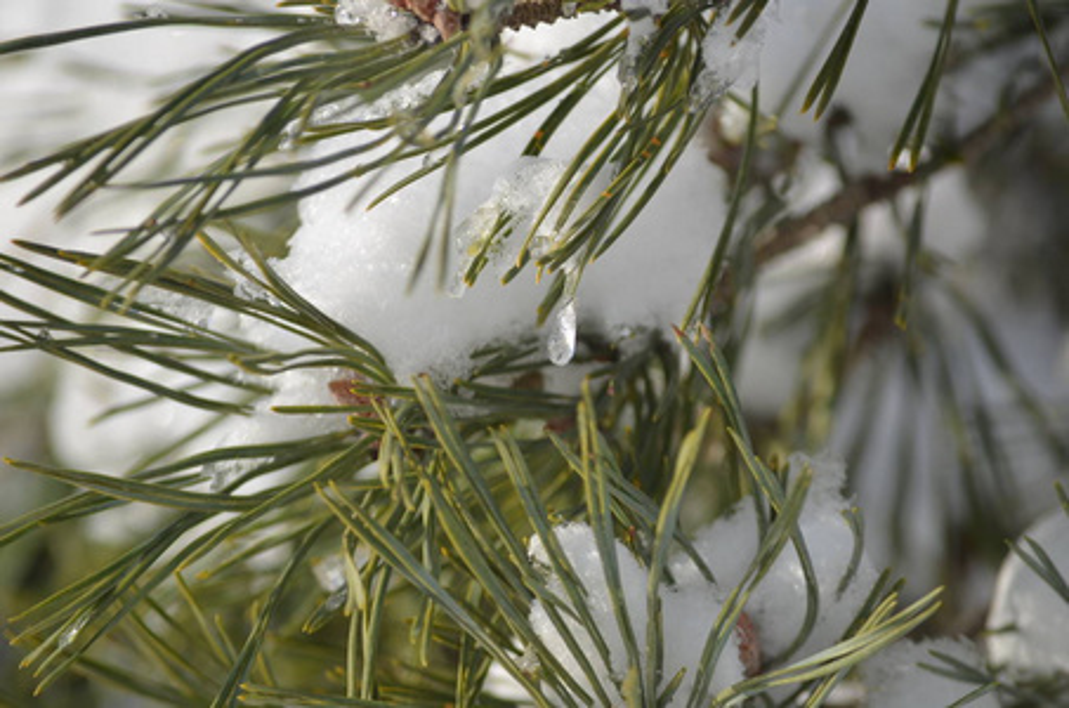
Please tell me the depth of the pine branch at (897, 180) as seen from the camera. about 415 mm
To pick up the ice droplet at (562, 333), how wide is it across? about 4 mm
The length of the melting icicle at (728, 62) is what? about 19 mm
Regardless of distance from the camera, is the snow clump at (492, 189) or the ice droplet at (562, 333) bigger? the snow clump
